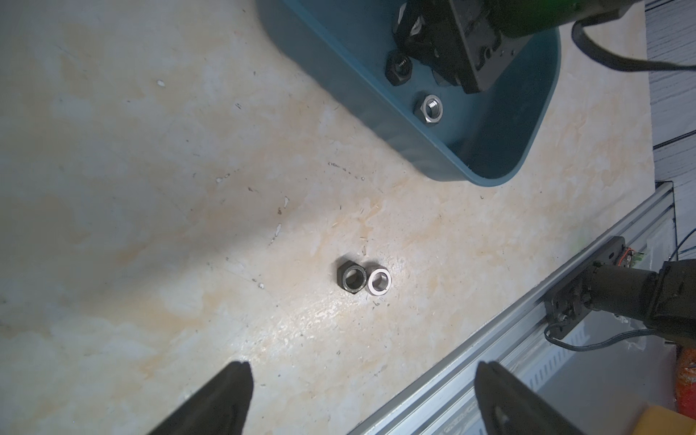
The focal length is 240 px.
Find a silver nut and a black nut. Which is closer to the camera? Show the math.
Silver nut: at (429, 111), depth ≈ 23.3 cm
Black nut: at (400, 65), depth ≈ 20.9 cm
Comparison: 20.9 < 23.3
Answer: black nut
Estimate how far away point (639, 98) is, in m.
0.40
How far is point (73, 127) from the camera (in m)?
0.14
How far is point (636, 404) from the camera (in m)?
0.49
